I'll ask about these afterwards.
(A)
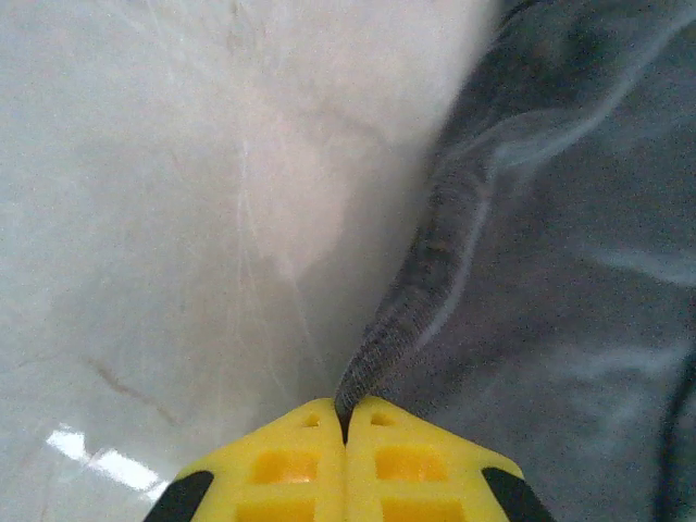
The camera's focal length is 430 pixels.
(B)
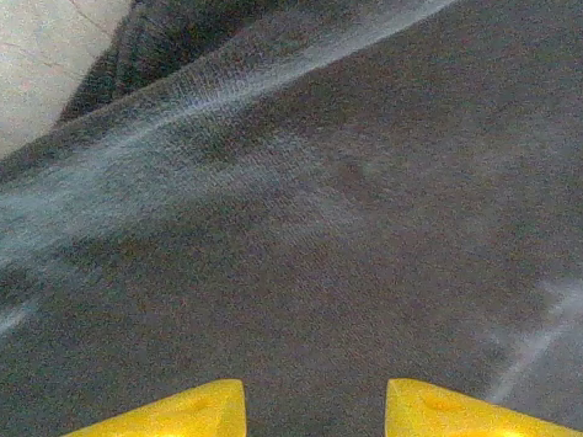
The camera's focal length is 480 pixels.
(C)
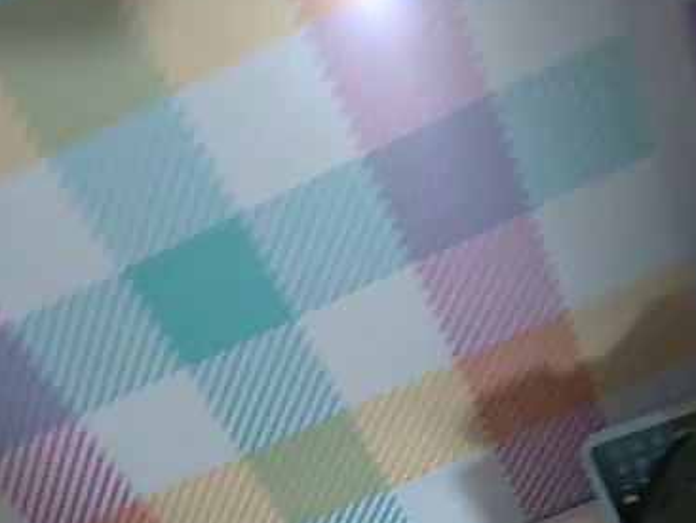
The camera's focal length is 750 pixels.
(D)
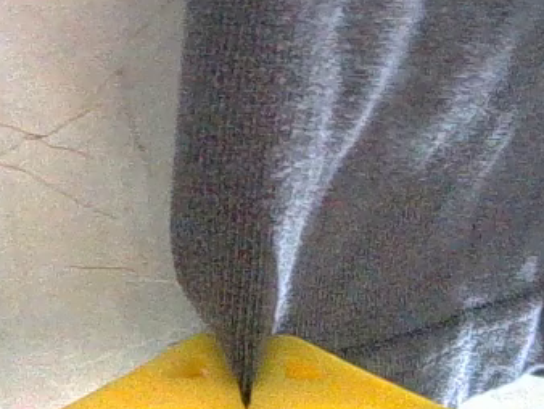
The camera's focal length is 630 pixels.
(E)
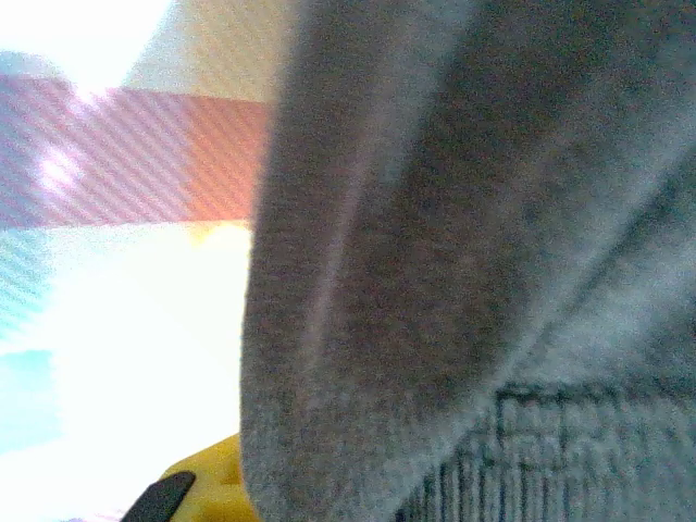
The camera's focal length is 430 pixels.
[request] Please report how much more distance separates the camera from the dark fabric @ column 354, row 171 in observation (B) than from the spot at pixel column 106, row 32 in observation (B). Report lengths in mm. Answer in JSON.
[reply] {"answer_mm": 31}
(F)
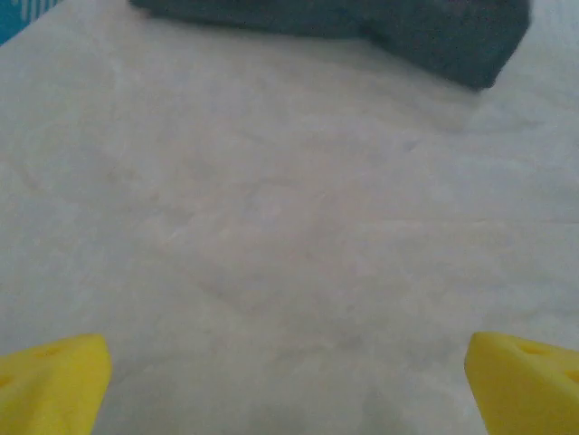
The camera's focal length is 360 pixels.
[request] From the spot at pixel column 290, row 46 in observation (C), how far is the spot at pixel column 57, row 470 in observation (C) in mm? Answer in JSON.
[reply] {"answer_mm": 350}
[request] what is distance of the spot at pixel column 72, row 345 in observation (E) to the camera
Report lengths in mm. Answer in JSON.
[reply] {"answer_mm": 305}
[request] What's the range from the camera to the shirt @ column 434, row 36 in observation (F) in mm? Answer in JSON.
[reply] {"answer_mm": 214}
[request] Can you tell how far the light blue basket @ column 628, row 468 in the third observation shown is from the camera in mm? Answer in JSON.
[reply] {"answer_mm": 523}
